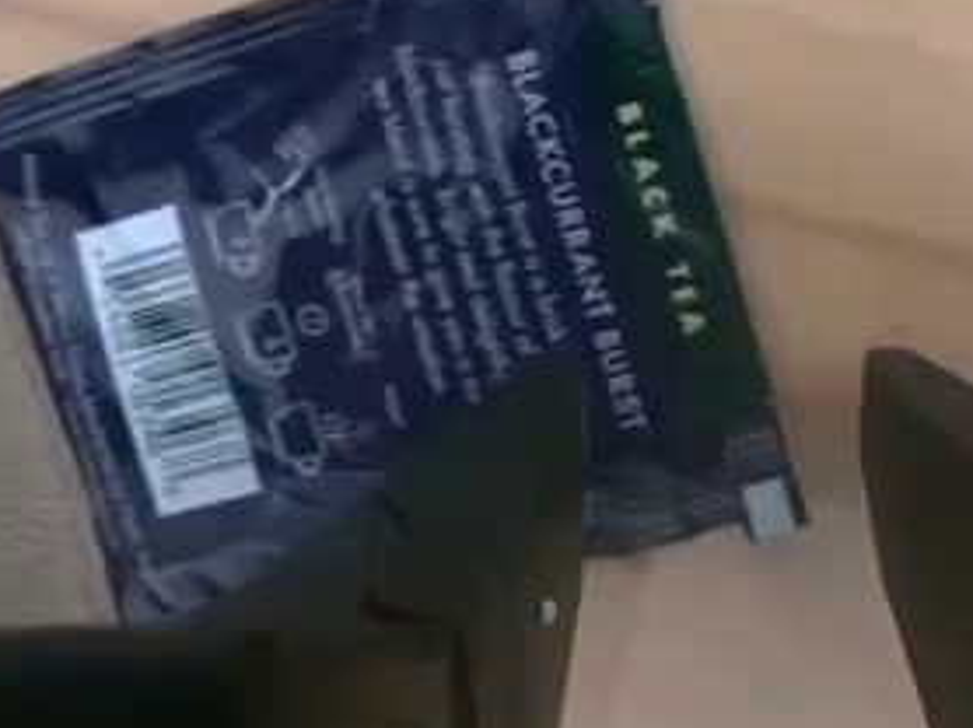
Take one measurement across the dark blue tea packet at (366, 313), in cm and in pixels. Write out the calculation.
Physical size: about 7.5 cm
Edge pixels: (62, 411), (715, 201)
Size in pixels = sqrt((715 - 62)^2 + (411 - 201)^2) = 686 px
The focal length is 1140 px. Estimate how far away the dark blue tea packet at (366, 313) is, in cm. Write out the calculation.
Distance from the camera = focal length * physical size / size in pixels = 1140 * 7.5 / 686 = 12.5 cm
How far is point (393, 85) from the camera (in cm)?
11.6
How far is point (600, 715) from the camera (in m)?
0.123
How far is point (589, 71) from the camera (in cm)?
11.4
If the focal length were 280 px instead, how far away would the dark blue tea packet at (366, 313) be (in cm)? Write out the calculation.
Distance from the camera = focal length * physical size / size in pixels = 280 * 7.5 / 686 = 3.1 cm
